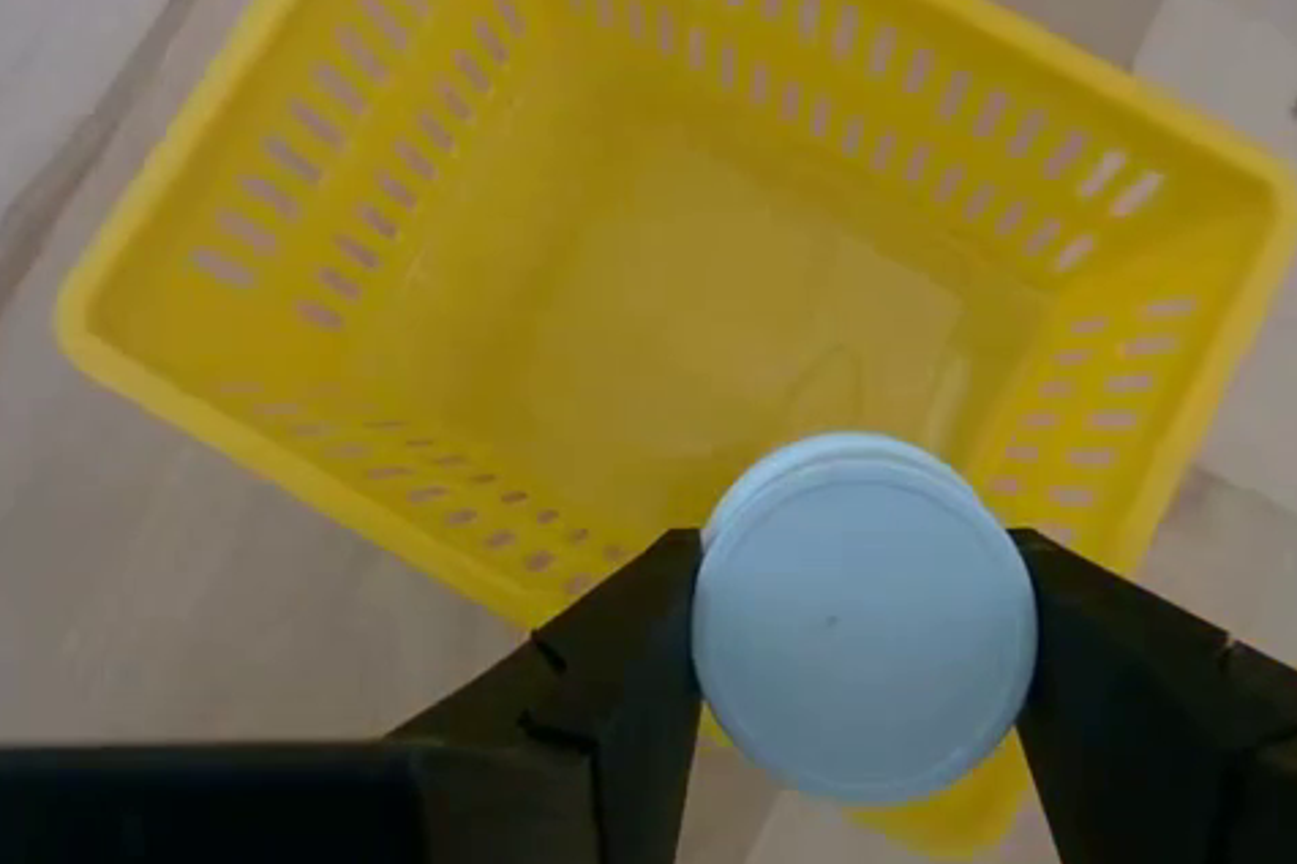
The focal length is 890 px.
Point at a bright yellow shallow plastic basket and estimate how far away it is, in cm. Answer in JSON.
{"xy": [625, 200], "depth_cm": 18.7}
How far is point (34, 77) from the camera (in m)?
0.185
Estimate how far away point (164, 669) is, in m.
0.174
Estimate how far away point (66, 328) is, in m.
0.124
